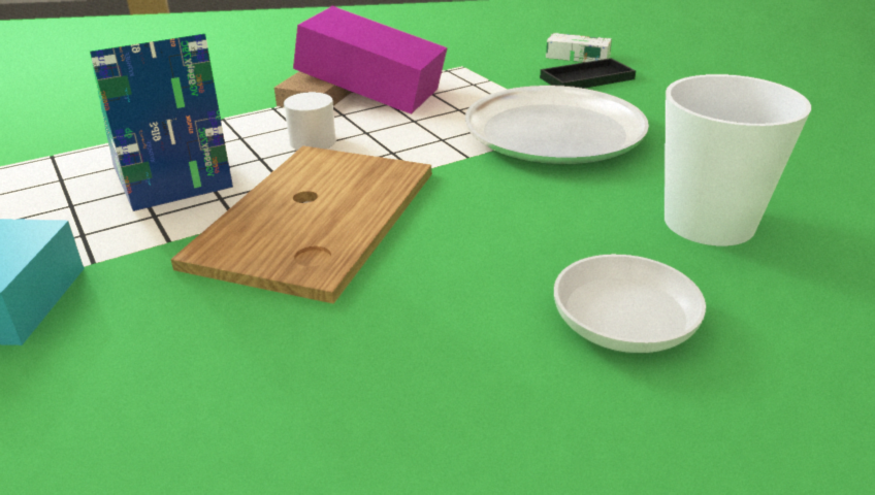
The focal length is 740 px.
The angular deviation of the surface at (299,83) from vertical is 90 degrees.
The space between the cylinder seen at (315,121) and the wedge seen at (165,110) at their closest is 6.7 cm.
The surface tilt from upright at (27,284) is 0 degrees.
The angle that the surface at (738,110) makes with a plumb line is 8 degrees.
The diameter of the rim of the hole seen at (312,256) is 2.5 cm.
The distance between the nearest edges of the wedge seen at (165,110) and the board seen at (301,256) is 2.6 cm.
